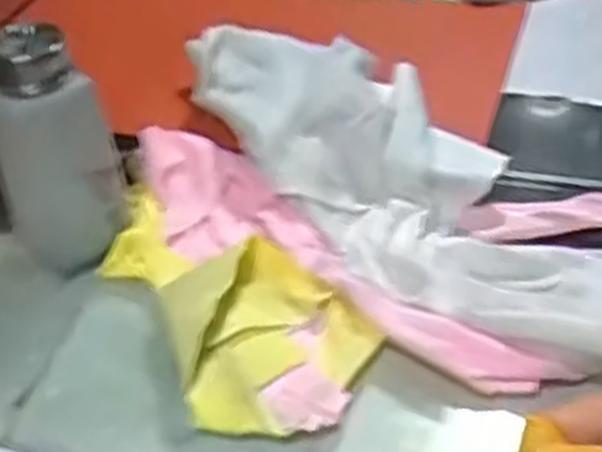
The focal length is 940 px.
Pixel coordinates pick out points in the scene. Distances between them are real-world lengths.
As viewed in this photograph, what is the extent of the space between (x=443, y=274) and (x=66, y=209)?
0.675 ft

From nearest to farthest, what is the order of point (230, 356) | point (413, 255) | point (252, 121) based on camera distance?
point (230, 356), point (413, 255), point (252, 121)

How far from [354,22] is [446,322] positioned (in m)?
0.39

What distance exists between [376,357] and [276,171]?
135mm

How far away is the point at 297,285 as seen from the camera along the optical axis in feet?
1.57

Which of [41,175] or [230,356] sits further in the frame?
[41,175]

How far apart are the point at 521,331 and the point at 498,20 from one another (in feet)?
1.12

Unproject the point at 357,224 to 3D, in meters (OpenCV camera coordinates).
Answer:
(0.031, -0.001, 0.514)

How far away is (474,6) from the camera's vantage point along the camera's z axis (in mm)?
693

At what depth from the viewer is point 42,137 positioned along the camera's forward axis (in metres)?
0.49

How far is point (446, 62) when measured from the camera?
0.75m

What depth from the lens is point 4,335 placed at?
49.1 centimetres

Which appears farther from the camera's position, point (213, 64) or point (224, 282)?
point (213, 64)

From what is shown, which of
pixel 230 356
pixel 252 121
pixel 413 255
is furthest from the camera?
pixel 252 121

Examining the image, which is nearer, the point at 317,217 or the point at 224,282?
the point at 224,282

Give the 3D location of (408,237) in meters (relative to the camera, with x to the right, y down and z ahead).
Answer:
(0.057, 0.006, 0.499)

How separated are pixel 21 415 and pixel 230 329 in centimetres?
10.8

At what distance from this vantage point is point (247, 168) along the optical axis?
546 mm

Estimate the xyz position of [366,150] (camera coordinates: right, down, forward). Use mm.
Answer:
(36, -42, 518)

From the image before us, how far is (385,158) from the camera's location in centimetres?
51.8

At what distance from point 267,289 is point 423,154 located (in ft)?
0.41

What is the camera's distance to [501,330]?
0.42m

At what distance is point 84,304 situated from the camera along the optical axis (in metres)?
0.51
